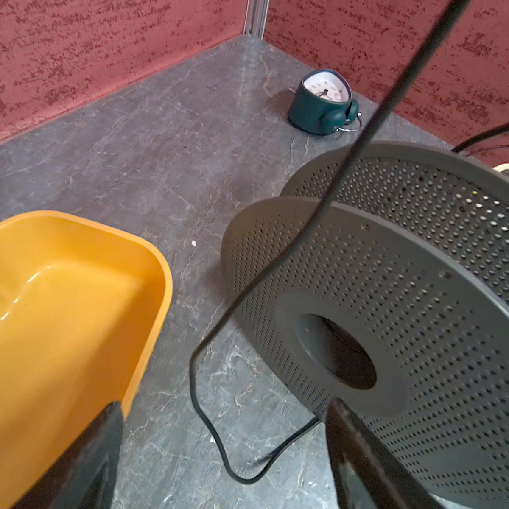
Input: Does the width of the green alarm clock exceed 5.6 inches?
Output: No
